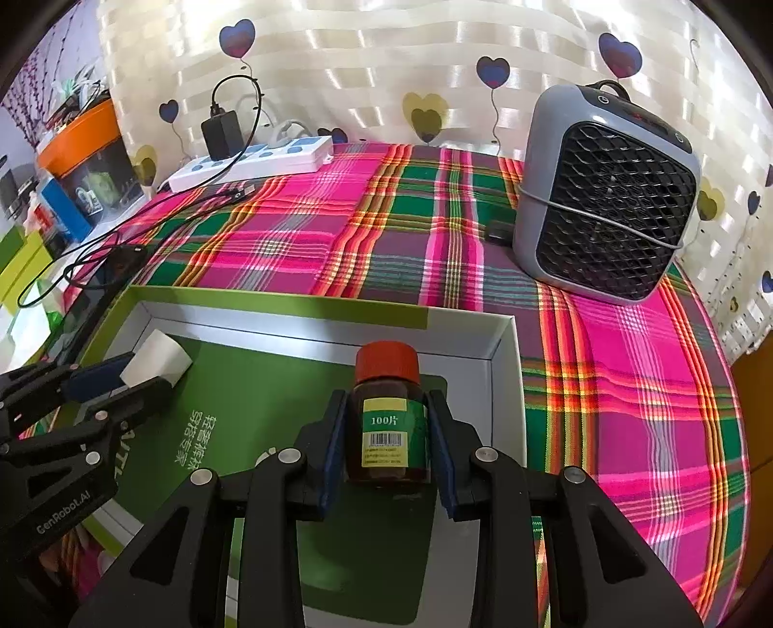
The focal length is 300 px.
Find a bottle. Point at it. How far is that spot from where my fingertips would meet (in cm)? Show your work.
Where the fingertips would meet: at (387, 405), depth ≈ 12.9 cm
Bottle: at (387, 413), depth ≈ 9.6 cm
Forward = object depth - fingertip depth = 9.6 - 12.9 = -3.3 cm
Right of the fingertips ≈ 0.0 cm
Down from the fingertips ≈ -0.7 cm
Total distance = sqrt(forward^2 + right^2 + down^2) = sqrt((-3.3)^2 + 0.0^2 + (-0.7)^2) = 3.4 cm
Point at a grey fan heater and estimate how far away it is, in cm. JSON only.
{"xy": [610, 177], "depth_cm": 10.5}
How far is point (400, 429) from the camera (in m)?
0.093
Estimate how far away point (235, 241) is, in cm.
22.1
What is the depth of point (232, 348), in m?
0.154
